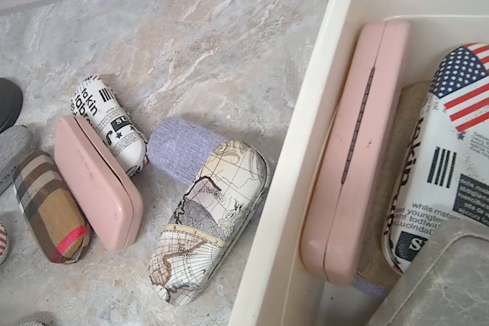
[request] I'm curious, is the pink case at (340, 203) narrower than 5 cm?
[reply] yep
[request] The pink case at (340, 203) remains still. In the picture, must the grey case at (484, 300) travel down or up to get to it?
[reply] up
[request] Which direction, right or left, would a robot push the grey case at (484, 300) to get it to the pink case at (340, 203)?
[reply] left
